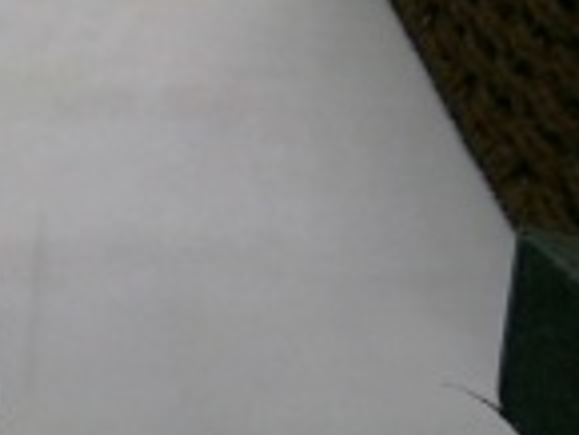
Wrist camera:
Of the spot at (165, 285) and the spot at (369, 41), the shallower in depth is the spot at (165, 285).
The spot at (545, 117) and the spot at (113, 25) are one hundred thirty-five millimetres apart.
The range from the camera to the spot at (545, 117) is two hundred forty-five millimetres.
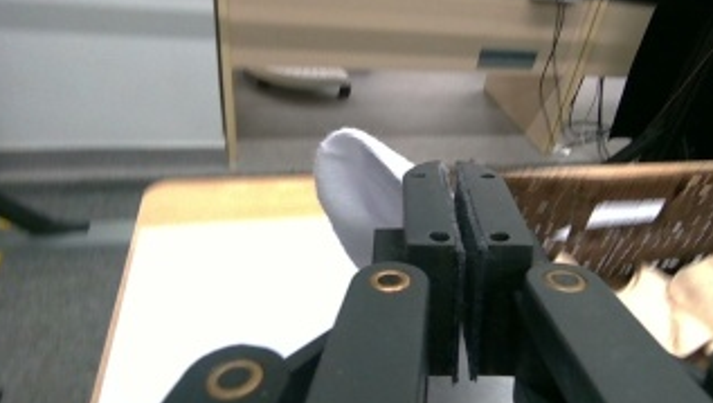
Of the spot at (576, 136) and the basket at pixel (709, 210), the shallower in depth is the basket at pixel (709, 210).
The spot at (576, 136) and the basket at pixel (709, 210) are one thousand five hundred eighty-three millimetres apart.
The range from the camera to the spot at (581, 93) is one thousand seven hundred fifty-nine millimetres.
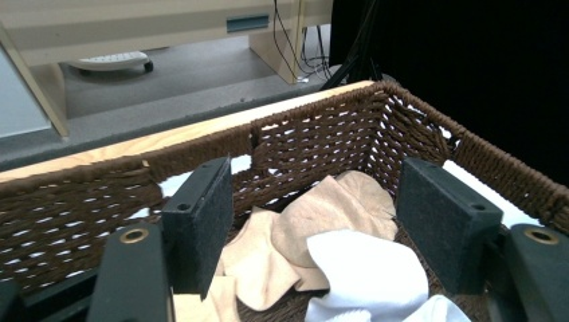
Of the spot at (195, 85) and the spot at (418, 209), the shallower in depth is the spot at (418, 209).
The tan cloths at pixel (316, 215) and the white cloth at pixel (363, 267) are eighty millimetres apart.
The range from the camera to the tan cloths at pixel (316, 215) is two hundred seventy-seven millimetres.
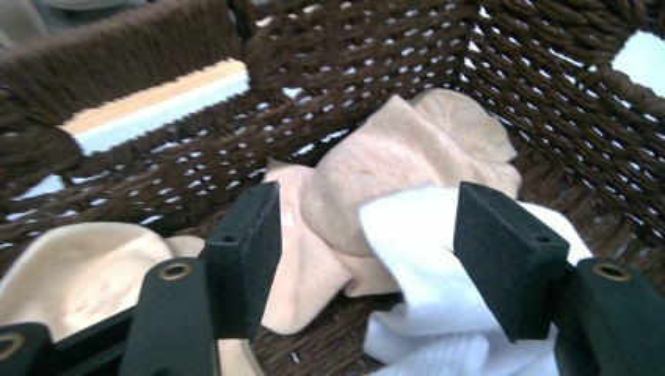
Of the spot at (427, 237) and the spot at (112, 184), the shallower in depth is the spot at (427, 237).
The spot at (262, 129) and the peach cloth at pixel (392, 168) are seventy-three millimetres apart.
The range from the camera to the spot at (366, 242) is one hundred sixty-four millimetres.
